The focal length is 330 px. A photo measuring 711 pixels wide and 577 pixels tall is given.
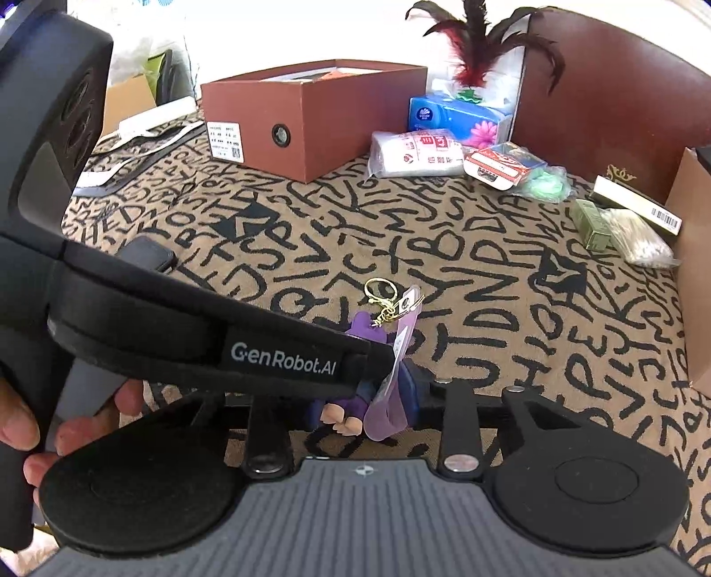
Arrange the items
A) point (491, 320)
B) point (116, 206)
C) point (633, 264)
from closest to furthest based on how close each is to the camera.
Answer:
1. point (491, 320)
2. point (633, 264)
3. point (116, 206)

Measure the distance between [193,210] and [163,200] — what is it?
62 mm

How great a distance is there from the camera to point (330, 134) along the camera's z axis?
0.321 m

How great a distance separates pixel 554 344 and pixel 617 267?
13.8 centimetres

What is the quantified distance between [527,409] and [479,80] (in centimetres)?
47.8

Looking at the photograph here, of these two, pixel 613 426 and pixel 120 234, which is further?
pixel 120 234

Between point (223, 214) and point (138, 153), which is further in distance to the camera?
point (138, 153)

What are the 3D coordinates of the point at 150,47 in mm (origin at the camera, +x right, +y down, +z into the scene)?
(-721, -808, 705)

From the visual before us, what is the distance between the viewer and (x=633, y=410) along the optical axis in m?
0.148

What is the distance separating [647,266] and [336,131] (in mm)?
357

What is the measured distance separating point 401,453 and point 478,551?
115 mm

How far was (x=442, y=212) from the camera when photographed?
29.6cm

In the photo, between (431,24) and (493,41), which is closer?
(493,41)

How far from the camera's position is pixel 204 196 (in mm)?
315

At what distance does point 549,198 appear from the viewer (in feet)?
1.051

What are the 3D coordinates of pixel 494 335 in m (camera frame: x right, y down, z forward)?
(0.081, 0.029, 0.197)

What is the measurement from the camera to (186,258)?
243 millimetres

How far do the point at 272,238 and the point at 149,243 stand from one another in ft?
0.383

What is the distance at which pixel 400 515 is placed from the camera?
4.5cm

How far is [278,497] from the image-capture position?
4.8 cm

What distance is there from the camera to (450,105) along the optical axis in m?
0.399

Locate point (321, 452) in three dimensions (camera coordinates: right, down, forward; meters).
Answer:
(-0.021, 0.077, 0.142)

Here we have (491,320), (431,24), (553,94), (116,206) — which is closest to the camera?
(491,320)
